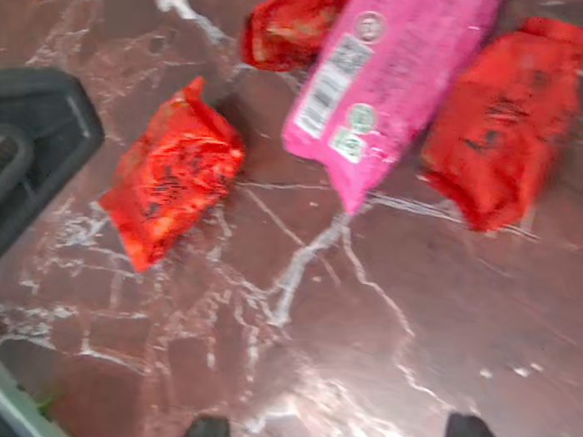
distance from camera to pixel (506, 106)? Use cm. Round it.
23 cm

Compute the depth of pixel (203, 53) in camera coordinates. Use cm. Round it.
34 cm

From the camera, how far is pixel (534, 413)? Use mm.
252 mm

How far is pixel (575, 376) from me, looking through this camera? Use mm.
246 mm

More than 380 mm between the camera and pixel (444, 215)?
no

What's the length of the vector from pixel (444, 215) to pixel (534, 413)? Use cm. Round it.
9 cm

